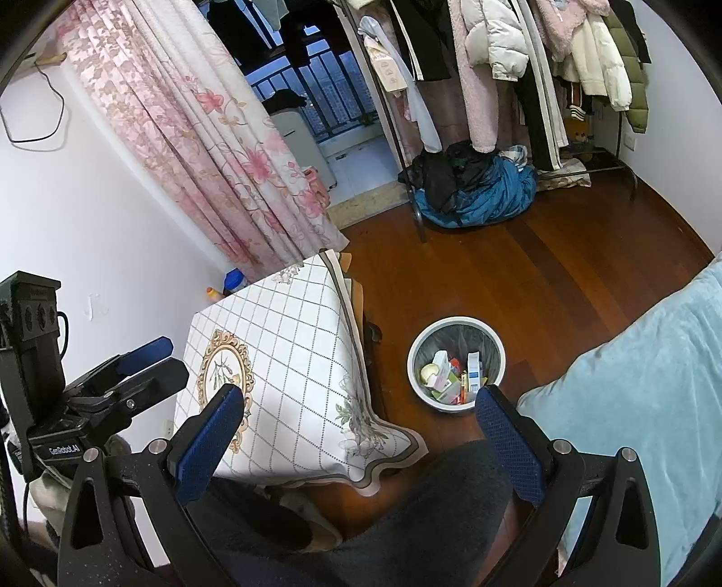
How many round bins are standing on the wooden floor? There is one round bin on the floor.
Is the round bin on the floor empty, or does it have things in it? It has things in it
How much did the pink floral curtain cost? Can't tell from the photo
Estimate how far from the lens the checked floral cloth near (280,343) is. About 66.1 centimeters
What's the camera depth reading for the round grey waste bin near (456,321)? About 70.2 centimeters
